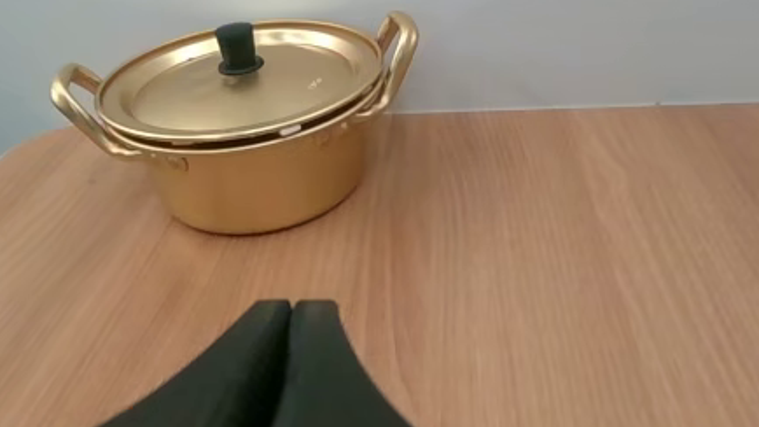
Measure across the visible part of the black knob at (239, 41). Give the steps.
Physical size ≈ 3.0 cm
Endpoints: (238, 23), (241, 75)
Size in the image = sqrt((241 - 238)^2 + (75 - 23)^2) = 52 px
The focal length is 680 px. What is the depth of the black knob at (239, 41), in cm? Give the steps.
Depth = focal length * physical size / size in the image = 680 * 3.0 / 52 = 39.2 cm
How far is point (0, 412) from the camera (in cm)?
29.1
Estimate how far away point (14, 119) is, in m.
0.55
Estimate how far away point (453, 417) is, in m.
0.27
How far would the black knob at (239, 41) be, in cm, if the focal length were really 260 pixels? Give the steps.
Depth = focal length * physical size / size in the image = 260 * 3.0 / 52 = 15.0 cm
